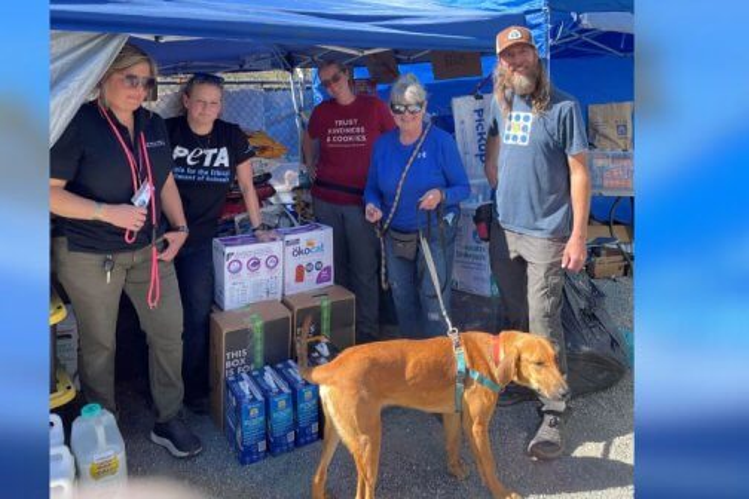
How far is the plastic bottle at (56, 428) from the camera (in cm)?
276.4
